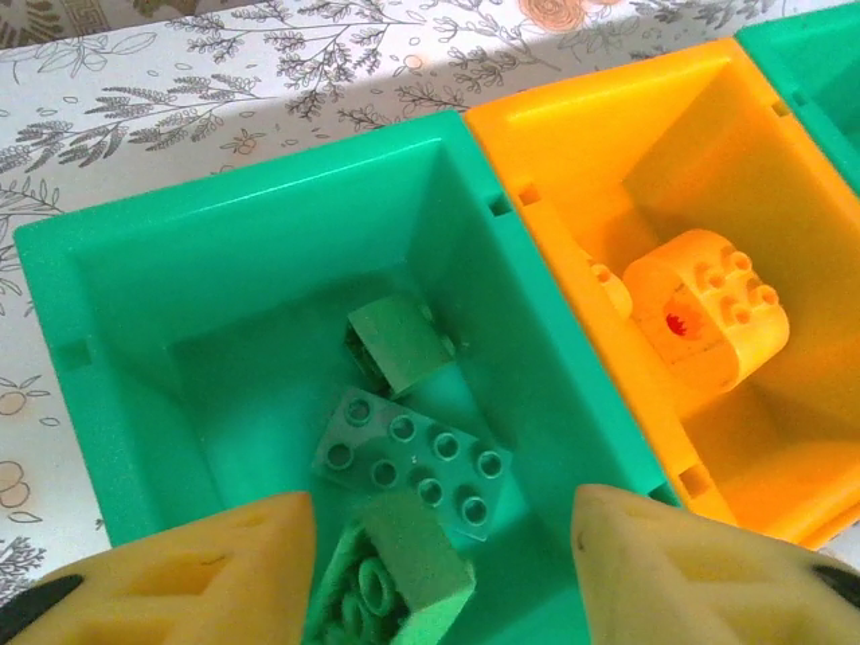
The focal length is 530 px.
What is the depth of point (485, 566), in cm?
18.7
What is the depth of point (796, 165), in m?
0.184
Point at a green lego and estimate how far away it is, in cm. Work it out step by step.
Position in the image: (395, 346)
Edge pixels: (371, 304), (422, 380)
Size in the image = √((422 − 371)² + (380 − 304)²) = 92 px
Actual size ≈ 3.2 cm
Distance = focal length × actual size / size in the image = 530 × 3.2 / 92 = 18.4 cm
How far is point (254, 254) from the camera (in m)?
0.161
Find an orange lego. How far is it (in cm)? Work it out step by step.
Position in the image: (706, 312)
Edge pixels: (662, 245), (751, 373)
Size in the image = √((751 − 662)² + (373 − 245)²) = 156 px
Actual size ≈ 6.0 cm
Distance = focal length × actual size / size in the image = 530 × 6.0 / 156 = 20.4 cm
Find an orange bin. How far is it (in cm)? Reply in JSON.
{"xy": [628, 157], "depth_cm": 23.0}
